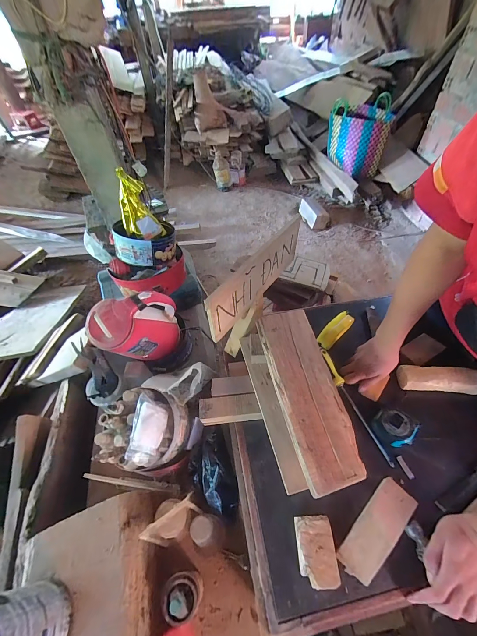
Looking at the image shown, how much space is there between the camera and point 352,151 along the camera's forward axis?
6.798 feet

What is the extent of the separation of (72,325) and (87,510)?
801mm

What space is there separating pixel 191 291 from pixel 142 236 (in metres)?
0.232

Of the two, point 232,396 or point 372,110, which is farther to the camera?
point 372,110

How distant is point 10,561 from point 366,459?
2.693 feet

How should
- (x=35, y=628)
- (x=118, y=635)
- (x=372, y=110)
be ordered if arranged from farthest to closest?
1. (x=372, y=110)
2. (x=118, y=635)
3. (x=35, y=628)

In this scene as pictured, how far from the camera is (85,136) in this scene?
2.951 feet

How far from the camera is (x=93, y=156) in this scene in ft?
3.147

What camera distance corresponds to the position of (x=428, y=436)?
58.2 centimetres

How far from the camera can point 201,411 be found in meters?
0.578

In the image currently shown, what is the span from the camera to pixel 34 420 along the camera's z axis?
743 millimetres

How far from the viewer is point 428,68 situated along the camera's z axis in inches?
76.45

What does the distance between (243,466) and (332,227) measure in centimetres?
218.4

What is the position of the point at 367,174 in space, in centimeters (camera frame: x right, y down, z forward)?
(102.9, -113.1, 212.7)

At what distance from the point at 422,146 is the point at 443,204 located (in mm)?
2216

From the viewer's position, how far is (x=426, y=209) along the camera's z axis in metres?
0.347

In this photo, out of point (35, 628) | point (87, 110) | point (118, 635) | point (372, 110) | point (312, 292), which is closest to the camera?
point (35, 628)

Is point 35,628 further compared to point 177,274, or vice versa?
point 177,274

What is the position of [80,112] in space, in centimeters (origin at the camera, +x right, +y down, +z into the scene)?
(-46.1, -60.3, 83.3)

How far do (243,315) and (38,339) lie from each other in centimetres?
108.0

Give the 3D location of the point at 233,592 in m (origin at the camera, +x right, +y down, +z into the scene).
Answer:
(-0.009, 0.573, 0.537)

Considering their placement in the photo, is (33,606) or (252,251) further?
(252,251)

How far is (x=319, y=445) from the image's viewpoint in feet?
1.492
